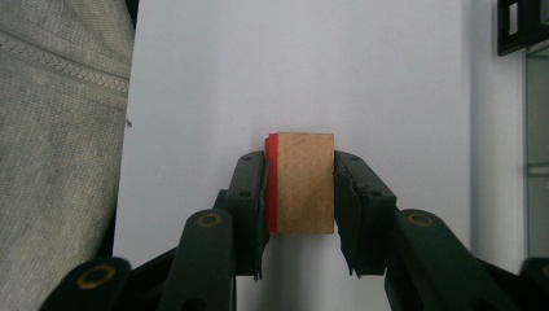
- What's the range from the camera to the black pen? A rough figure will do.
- I can't find the black pen in this picture.
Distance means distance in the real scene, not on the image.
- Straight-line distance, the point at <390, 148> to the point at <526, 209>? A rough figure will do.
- 6 cm
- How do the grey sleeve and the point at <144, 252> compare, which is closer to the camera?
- the point at <144, 252>
